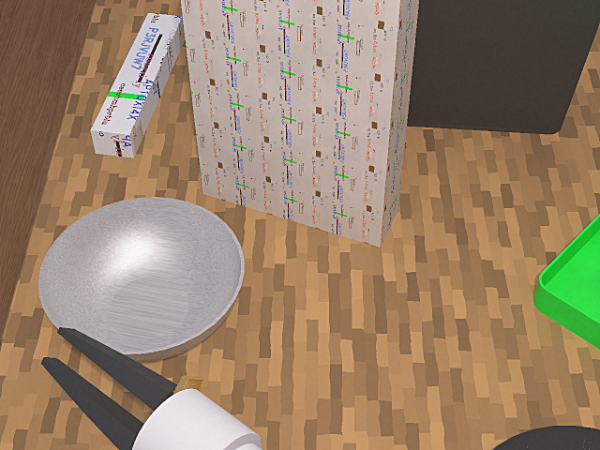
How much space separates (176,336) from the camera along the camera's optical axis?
0.873 meters

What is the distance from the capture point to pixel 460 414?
2.695 feet

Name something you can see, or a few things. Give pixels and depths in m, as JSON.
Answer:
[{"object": "box", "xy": [138, 86], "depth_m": 1.070}]

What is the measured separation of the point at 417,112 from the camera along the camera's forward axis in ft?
3.445

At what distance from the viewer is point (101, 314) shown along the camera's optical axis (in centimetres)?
89.1

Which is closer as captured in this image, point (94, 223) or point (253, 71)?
point (253, 71)

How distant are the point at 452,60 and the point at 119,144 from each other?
0.362 m

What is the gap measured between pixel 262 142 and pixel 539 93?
0.997ft

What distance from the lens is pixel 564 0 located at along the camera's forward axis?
0.875m

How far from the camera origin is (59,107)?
2.239 meters

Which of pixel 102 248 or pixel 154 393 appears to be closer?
pixel 154 393

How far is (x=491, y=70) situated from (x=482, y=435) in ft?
1.230

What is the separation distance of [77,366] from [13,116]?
58.42 inches

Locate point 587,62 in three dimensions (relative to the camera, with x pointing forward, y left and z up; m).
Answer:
(1.151, -0.345, 0.195)

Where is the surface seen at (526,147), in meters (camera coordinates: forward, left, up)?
(1.049, -0.248, 0.085)

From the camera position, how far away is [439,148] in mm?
1049

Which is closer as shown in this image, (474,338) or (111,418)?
(111,418)

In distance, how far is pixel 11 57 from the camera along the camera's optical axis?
2.369 m
